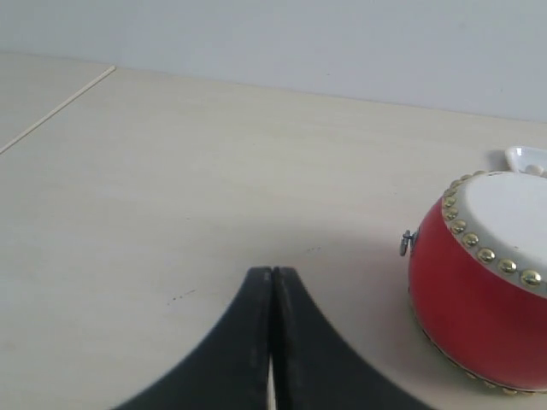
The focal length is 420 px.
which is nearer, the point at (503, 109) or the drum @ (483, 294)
the drum @ (483, 294)
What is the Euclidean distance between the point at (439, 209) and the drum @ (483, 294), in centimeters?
5.9 cm
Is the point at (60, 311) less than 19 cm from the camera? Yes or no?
no
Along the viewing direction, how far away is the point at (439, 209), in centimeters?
27.9 cm
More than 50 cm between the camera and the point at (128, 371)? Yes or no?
no
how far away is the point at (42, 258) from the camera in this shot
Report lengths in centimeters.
34.9 cm
